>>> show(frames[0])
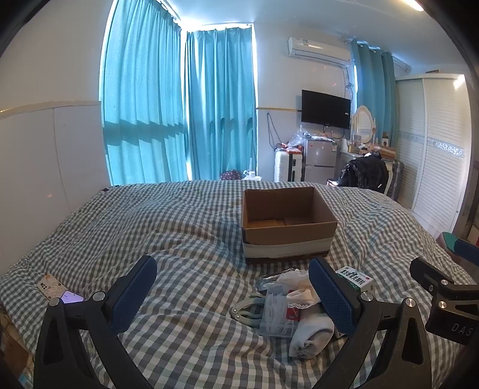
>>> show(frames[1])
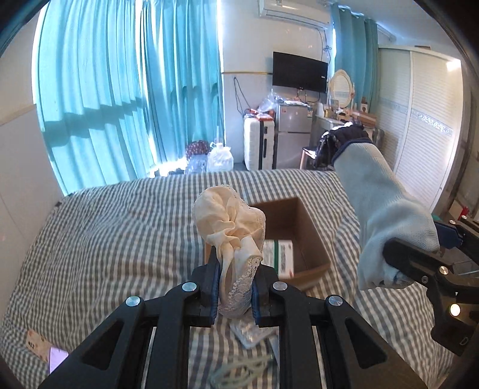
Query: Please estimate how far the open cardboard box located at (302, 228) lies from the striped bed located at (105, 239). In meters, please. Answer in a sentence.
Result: distance from the open cardboard box located at (302, 228) to the striped bed located at (105, 239) is roughly 0.49 m
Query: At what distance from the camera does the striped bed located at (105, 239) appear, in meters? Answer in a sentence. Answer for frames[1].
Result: The striped bed located at (105, 239) is at a depth of 0.39 m.
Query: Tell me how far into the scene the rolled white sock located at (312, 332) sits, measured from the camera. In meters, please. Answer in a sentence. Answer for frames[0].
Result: Seen from the camera, the rolled white sock located at (312, 332) lies at a depth of 0.18 m.
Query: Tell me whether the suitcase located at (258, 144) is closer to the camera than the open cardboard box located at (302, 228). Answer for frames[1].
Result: No.
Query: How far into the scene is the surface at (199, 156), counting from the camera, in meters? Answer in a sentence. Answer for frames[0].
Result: The surface at (199, 156) is at a depth of 2.47 m.
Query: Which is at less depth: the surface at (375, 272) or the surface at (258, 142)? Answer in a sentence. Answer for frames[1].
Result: Between the surface at (258, 142) and the surface at (375, 272), the nearer to the camera turns out to be the surface at (375, 272).
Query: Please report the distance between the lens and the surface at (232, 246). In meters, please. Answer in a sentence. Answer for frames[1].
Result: The camera is separated from the surface at (232, 246) by 0.10 m.
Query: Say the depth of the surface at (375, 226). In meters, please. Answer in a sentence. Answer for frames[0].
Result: The surface at (375, 226) sits 0.46 m from the camera.
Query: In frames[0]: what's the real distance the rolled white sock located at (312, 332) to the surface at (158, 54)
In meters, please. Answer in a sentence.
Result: The estimated distance from the surface at (158, 54) to the rolled white sock located at (312, 332) is 2.00 m.
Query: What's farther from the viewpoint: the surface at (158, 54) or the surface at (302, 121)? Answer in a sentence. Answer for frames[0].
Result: Of the surface at (158, 54) and the surface at (302, 121), the camera is farther from the surface at (302, 121).
